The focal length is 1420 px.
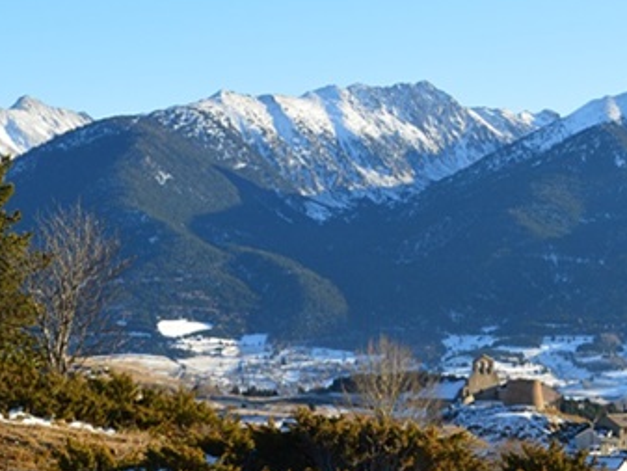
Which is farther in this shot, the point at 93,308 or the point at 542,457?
the point at 93,308

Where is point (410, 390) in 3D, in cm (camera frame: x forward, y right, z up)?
(7070, 483, -770)

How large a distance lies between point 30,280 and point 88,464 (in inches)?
981

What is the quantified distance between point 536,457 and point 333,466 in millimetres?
3611

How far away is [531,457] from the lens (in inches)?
922

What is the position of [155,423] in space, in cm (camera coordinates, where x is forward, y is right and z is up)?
(2928, -318, -381)

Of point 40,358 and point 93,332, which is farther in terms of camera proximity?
point 93,332

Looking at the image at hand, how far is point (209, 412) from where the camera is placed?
102ft

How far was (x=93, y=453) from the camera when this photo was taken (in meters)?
20.5

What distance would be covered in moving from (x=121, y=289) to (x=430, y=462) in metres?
30.1

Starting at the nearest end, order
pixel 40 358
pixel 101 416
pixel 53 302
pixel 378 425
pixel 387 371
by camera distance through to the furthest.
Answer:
pixel 378 425
pixel 101 416
pixel 40 358
pixel 53 302
pixel 387 371

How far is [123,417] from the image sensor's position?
29053mm

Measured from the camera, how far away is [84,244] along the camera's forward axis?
45985mm

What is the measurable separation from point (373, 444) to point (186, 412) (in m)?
9.36

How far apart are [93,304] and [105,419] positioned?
63.3 ft

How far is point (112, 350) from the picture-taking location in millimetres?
54214

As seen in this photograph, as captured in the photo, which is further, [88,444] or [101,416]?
[101,416]

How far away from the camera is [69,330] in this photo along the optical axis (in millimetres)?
44194

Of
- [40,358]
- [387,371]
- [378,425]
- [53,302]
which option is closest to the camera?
[378,425]

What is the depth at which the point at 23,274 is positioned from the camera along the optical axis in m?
37.1

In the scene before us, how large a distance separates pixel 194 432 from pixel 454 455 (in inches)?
282

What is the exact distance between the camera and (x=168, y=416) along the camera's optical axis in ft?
99.0

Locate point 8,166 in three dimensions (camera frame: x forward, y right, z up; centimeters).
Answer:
(3820, -798, 182)
